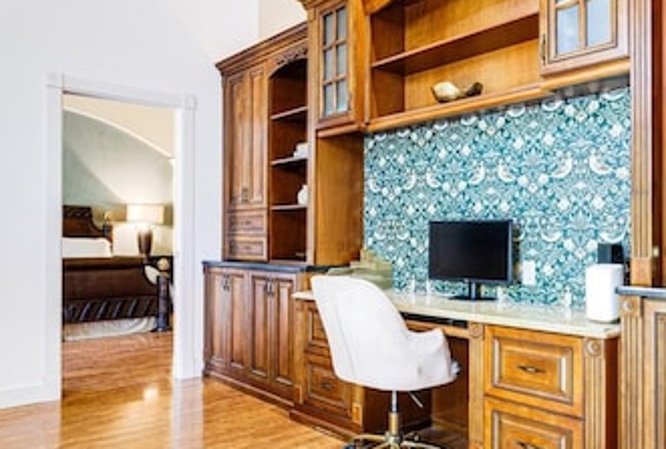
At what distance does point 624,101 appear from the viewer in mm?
2657

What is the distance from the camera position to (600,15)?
2.39 metres

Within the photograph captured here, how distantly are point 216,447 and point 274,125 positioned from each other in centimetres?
248

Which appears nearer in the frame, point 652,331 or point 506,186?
point 652,331

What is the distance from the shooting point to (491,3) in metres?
3.32

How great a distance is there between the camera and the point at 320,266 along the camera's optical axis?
4.03 metres

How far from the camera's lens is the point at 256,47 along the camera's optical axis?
4808mm

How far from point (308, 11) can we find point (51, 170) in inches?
85.2

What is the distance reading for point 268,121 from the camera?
15.6ft

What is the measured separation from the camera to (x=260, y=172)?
4855mm

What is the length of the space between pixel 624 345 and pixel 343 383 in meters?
1.75

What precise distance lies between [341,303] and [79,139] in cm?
873

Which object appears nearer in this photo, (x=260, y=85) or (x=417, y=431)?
(x=417, y=431)

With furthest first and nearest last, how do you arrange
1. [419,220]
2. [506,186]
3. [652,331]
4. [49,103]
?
[49,103], [419,220], [506,186], [652,331]

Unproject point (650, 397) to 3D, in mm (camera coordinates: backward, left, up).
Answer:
(-2130, -1204, -654)

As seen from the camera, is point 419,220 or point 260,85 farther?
point 260,85

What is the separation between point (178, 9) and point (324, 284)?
11.0 feet

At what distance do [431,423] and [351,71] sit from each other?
2.26 meters

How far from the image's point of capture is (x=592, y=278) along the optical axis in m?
2.37

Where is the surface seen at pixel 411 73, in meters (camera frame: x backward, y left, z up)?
(-3.88, -0.53, 0.99)

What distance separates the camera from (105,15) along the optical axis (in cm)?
479

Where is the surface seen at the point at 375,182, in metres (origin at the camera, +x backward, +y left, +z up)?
(-4.22, -0.31, 0.30)

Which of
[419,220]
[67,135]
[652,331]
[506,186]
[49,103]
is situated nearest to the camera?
[652,331]
